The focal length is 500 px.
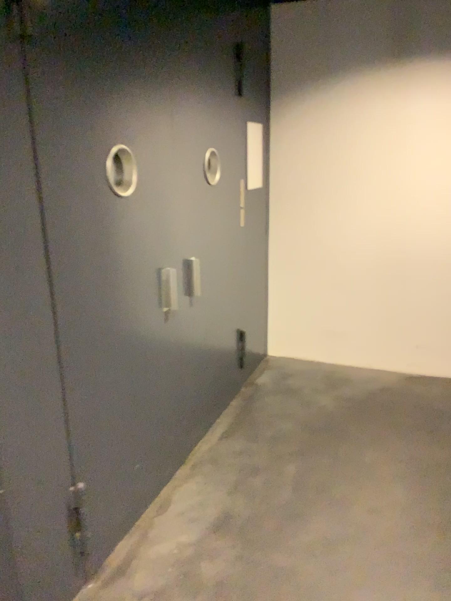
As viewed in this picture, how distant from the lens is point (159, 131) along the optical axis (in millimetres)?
2174

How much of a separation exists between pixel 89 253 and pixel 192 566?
4.31 feet

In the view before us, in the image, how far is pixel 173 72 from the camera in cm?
223

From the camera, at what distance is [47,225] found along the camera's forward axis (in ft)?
5.11

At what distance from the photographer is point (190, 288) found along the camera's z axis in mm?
2572

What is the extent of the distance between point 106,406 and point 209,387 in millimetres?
1080

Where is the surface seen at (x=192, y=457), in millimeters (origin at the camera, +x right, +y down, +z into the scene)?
(-174, 894, 2709)

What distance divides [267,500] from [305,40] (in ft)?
9.61

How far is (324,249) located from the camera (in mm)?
3738

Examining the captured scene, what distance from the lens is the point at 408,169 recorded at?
338cm

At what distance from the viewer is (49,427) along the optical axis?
1656 millimetres

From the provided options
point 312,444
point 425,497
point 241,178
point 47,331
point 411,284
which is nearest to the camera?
point 47,331

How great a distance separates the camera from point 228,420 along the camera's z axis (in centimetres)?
309

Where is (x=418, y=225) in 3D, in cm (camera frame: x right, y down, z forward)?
(134, -48, 345)

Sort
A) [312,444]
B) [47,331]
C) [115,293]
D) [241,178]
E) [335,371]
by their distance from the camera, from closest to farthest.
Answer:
1. [47,331]
2. [115,293]
3. [312,444]
4. [241,178]
5. [335,371]

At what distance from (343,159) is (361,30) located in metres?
0.82

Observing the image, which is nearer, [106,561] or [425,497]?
[106,561]

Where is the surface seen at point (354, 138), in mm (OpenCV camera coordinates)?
(903, -1079, 3449)

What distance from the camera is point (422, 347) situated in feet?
11.9

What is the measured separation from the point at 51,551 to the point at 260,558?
0.83 m

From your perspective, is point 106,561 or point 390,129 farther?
point 390,129

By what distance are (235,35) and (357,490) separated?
2563 millimetres

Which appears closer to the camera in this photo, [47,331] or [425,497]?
[47,331]
